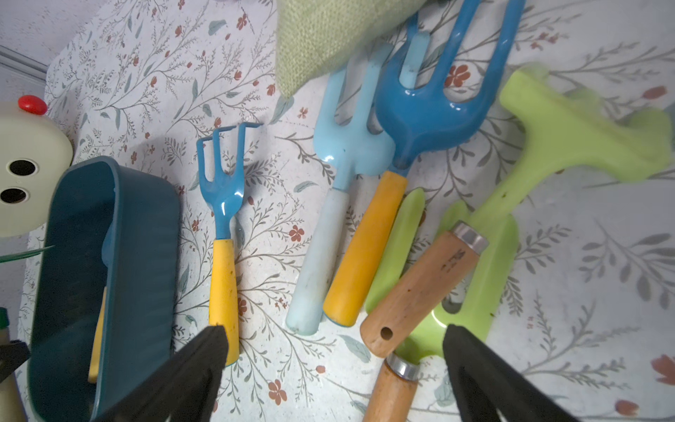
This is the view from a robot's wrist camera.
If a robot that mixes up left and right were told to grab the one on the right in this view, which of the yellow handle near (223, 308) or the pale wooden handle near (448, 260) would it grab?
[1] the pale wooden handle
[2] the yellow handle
[2]
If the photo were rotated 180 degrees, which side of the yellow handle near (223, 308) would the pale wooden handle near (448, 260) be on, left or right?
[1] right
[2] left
[2]
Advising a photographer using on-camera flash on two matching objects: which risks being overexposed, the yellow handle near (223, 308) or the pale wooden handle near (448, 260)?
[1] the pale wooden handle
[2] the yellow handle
[1]
